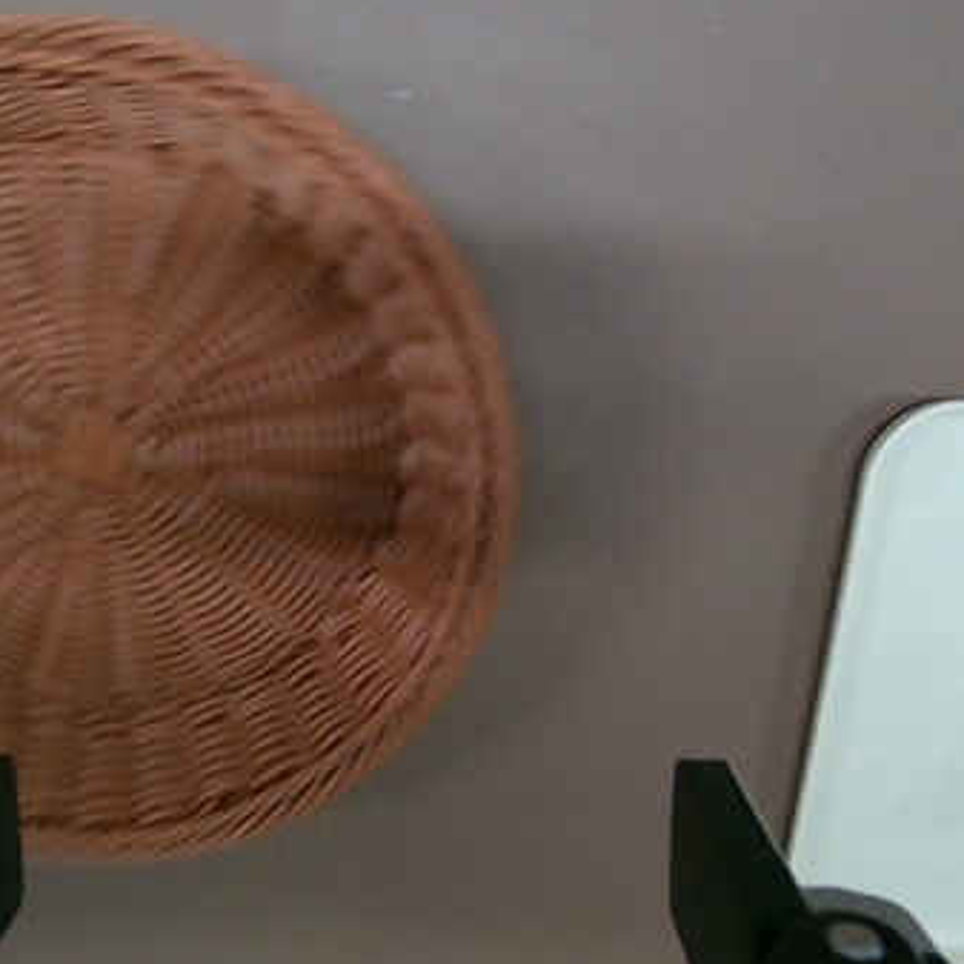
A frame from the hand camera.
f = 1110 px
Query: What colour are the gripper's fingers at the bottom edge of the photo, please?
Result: Black
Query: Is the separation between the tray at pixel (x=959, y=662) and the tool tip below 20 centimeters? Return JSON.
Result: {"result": false}
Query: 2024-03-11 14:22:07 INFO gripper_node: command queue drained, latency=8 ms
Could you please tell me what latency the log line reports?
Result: The log line reports a latency of 8 ms.
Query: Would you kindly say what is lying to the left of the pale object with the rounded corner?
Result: A round wicker basket
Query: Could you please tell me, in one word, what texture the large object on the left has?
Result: Woven
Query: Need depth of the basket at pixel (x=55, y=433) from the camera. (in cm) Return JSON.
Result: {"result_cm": 40.3}
